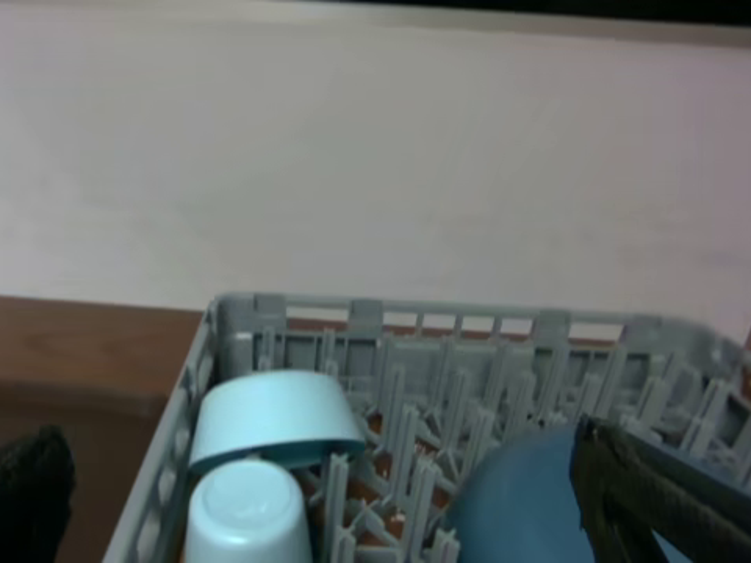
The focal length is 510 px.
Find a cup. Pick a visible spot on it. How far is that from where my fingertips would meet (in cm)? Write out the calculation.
Where the fingertips would meet: pixel (308, 465), depth ≈ 9.5 cm
Cup: pixel (246, 529), depth ≈ 23.5 cm
Ahead = object depth - fingertip depth = 23.5 - 9.5 = 14.0 cm
Right of the fingertips ≈ -2.9 cm
Down from the fingertips ≈ 8.1 cm
Total distance = sqrt(ahead^2 + right^2 + down^2) = sqrt(14.0^2 + (-2.9)^2 + 8.1^2) = 16.4 cm
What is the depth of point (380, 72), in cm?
56.4
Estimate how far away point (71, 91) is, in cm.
58.2
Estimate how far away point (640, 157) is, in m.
0.58
